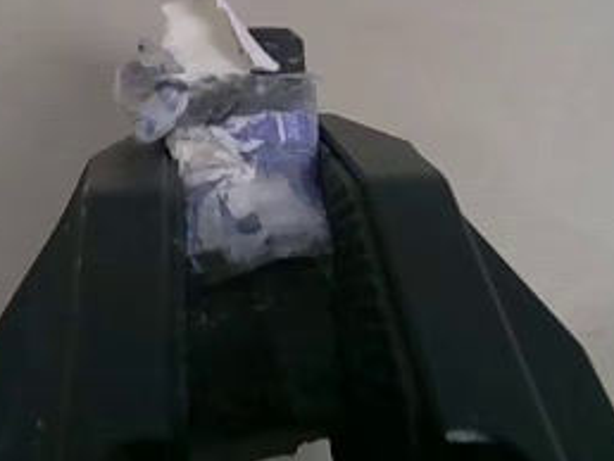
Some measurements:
Depth of the small crumpled scrap at [227, 155] from the viewer, in inches? Round it. -> That's 3 in.
Say the depth of the surface at [462, 224]. Report lengths in inches. Round it. -> 3 in.
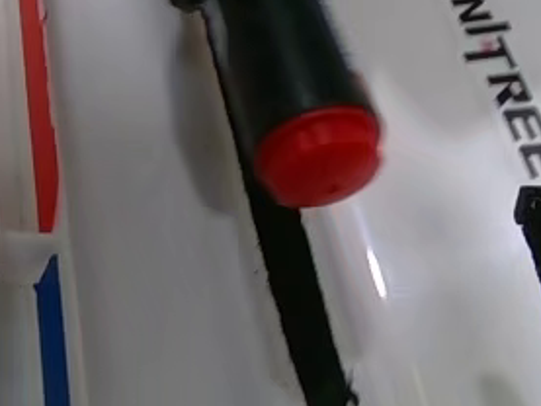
Depth of the red cap at [319, 155] from the viewer, in inches? Round it. -> That's 4 in.
Say the depth of the surface at [288, 32]. Report lengths in inches. Round it. -> 4 in.
